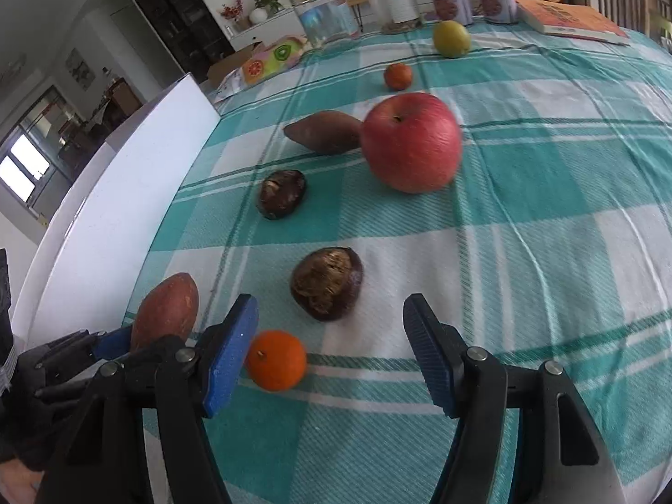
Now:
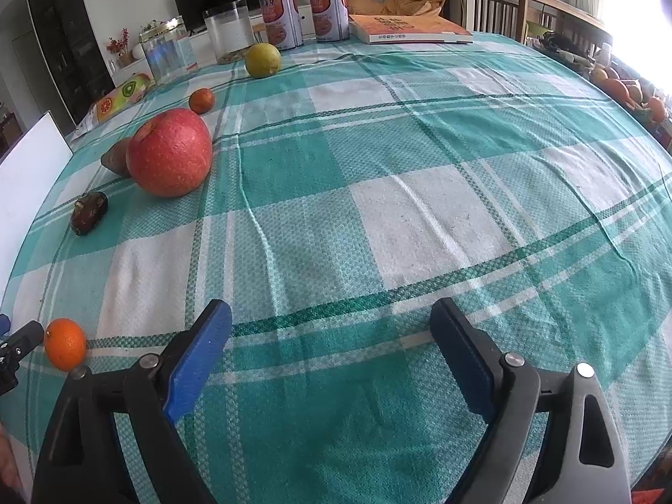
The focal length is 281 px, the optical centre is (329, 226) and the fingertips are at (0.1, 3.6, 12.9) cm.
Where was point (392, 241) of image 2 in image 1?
[627, 279]
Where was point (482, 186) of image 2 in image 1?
out of view
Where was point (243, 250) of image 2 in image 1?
[517, 271]
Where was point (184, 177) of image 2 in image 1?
[443, 177]
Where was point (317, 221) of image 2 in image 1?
[577, 250]
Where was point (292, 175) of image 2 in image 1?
[542, 190]
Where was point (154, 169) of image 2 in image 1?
[417, 166]
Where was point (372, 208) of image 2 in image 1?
[613, 243]
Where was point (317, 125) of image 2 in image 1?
[546, 133]
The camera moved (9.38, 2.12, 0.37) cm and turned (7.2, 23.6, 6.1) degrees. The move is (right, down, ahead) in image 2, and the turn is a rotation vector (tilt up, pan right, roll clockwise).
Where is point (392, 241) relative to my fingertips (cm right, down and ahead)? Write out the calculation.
Same point in image 1: (627, 279)
Lens distortion: too large to triangulate
Estimated depth ≈ 14.2 cm
Right of the camera = (x - centre x) · depth / focal length = (392 - 329) · 14.2 / 281 = 3.2 cm
Down from the camera = (y - centre y) · depth / focal length = (241 - 226) · 14.2 / 281 = 0.8 cm
Offset = (right, down, depth) - fingertips = (3.2, 0.8, 14.2) - (0.1, 3.6, 12.9) = (3.1, -2.8, 1.3) cm
Is that point where the fingertips would close? no
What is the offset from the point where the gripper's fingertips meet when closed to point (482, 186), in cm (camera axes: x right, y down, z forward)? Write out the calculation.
Same point in image 1: out of view, so can't triangulate
Estimated depth ≈ 16.0 cm
Right of the camera ≈ 9.8 cm
Down from the camera ≈ -2.5 cm
Offset = (right, down, depth) - fingertips = (9.8, -2.5, 16.0) - (0.1, 3.6, 12.9) = (9.7, -6.1, 3.1) cm
Is that point where the fingertips would close? no
